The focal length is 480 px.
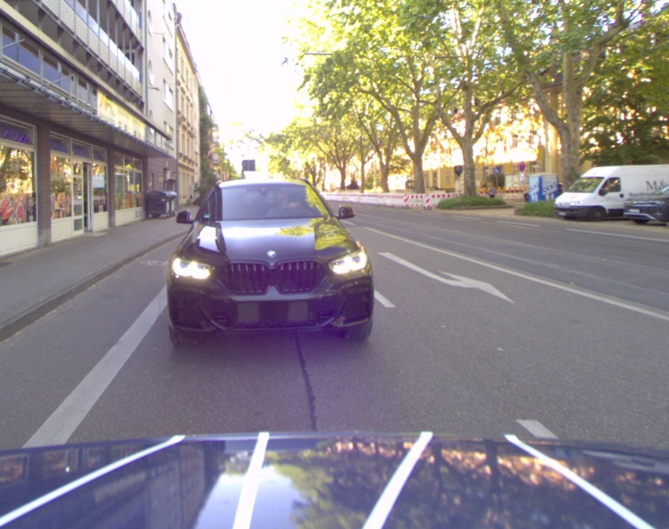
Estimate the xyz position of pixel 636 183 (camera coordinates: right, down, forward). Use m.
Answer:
(12.28, -3.56, 21.93)

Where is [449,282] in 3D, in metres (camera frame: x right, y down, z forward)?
(1.85, 0.25, 8.69)

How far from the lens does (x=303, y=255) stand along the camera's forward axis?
4.44 meters

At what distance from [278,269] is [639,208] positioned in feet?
63.9

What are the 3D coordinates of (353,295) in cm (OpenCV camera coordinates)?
(12, 24, 429)

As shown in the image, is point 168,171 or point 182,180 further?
point 182,180

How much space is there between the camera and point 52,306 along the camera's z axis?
639 centimetres

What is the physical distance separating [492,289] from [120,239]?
10.9 meters

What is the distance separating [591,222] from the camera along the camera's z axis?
2275 cm

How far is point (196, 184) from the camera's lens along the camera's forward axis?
48108 mm

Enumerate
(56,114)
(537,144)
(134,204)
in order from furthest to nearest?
(537,144), (134,204), (56,114)

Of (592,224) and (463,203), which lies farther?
(463,203)

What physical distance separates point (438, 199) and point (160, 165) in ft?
72.3

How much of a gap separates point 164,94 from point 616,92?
3065cm

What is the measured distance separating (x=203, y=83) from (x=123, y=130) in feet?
144

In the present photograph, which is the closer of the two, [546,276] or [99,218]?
[546,276]

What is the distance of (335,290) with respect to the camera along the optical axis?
4447 mm

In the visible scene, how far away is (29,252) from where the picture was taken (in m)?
10.5

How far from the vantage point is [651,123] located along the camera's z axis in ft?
105

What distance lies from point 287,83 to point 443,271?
70798mm

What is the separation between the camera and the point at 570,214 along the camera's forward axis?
22.4m

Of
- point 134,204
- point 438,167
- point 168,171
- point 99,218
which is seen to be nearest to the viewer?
point 99,218

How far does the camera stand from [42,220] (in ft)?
35.9
